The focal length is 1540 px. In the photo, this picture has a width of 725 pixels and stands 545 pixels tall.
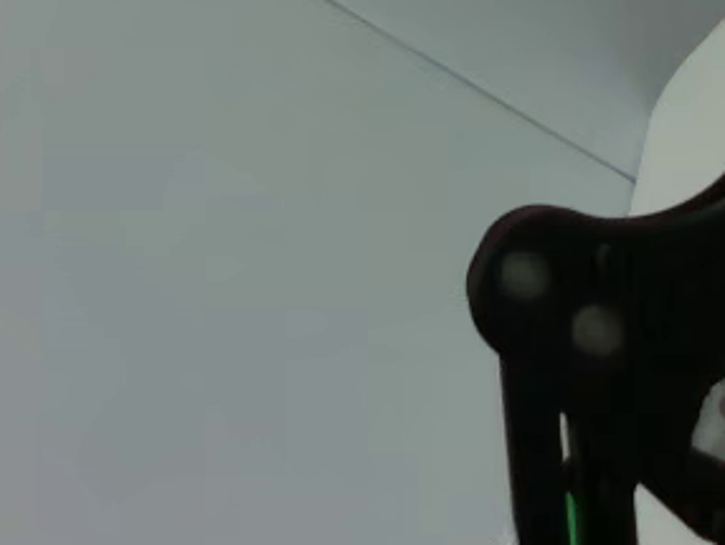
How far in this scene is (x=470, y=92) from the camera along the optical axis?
67.6 cm

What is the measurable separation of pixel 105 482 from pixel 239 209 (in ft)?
0.426

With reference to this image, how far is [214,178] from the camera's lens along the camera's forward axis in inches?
23.51

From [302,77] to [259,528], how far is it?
203 mm

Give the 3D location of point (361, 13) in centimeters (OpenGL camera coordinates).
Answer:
(0.0, 11.3, -67.3)

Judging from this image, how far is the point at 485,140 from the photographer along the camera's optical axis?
26.22 inches

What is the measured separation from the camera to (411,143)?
64.8 cm

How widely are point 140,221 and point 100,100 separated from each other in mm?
56

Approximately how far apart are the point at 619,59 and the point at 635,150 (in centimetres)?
5.4

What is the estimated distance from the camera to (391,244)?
61.6 cm

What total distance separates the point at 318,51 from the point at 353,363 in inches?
5.83

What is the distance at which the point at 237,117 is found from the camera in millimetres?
618

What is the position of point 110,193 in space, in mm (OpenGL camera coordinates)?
(-94, 29, -574)

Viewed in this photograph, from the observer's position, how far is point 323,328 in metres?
0.582

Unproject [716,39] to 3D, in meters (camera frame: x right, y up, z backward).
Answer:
(0.155, 0.104, -0.705)

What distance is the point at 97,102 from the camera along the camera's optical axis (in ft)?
1.944

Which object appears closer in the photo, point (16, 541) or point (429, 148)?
point (16, 541)

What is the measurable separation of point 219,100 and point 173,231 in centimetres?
7.0

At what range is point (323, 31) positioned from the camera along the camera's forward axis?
2.167ft
